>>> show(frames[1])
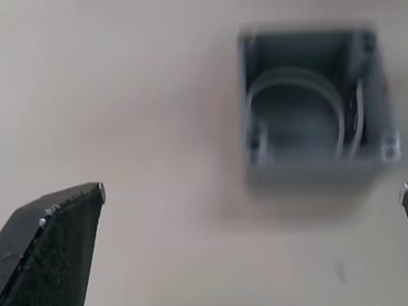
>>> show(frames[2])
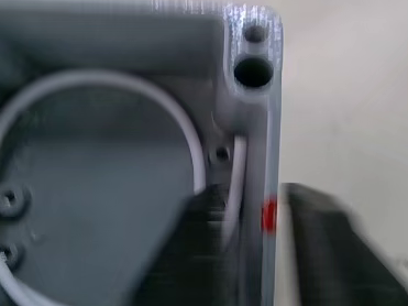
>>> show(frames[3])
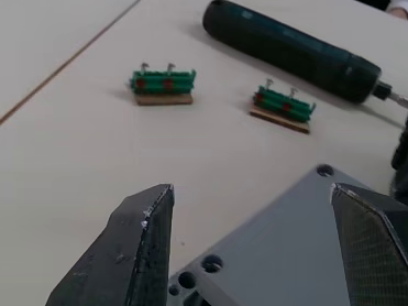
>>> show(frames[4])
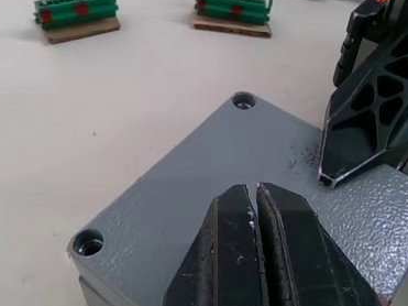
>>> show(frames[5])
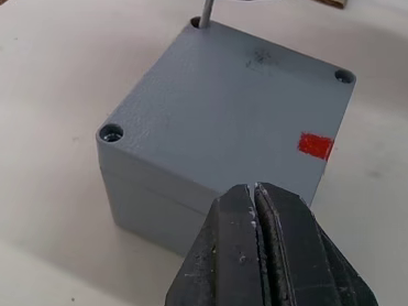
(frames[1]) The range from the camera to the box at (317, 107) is 0.240 m.
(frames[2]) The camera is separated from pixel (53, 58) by 0.104 m.
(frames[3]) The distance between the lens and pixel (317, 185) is 0.183 m.
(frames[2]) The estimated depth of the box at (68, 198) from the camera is 0.113 m.
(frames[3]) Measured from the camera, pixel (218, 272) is 0.145 m away.
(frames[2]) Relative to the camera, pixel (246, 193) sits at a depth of 0.096 m.
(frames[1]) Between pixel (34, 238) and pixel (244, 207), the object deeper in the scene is pixel (244, 207).
